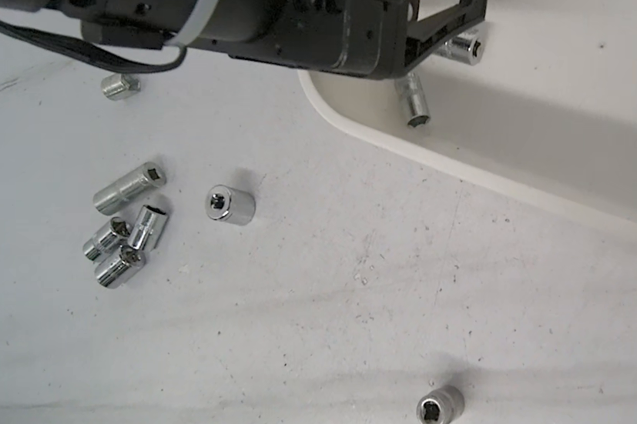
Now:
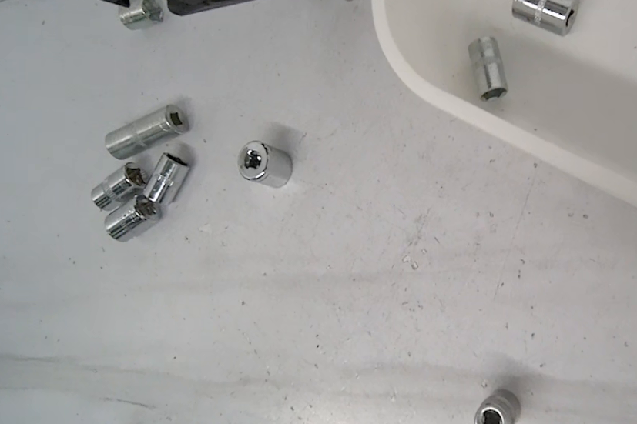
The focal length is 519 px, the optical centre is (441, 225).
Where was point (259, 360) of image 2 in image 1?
[235, 384]
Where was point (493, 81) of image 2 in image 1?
[417, 110]
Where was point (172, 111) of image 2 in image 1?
[150, 167]
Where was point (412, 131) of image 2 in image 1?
[355, 163]
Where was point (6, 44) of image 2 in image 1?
[9, 125]
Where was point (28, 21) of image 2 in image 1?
[27, 103]
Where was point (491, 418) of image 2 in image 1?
[430, 409]
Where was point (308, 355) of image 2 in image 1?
[277, 374]
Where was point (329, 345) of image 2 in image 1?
[295, 363]
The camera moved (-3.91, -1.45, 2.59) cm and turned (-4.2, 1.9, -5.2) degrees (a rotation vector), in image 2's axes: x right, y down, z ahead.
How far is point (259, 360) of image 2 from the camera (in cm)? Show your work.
Same point in image 1: (235, 384)
Lens distortion: small, but non-square pixels can throw off triangulation
Depth ~ 27.6 cm
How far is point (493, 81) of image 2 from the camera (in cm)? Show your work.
Same point in image 1: (417, 110)
Lens distortion: small, but non-square pixels can throw off triangulation
Depth ~ 23.6 cm
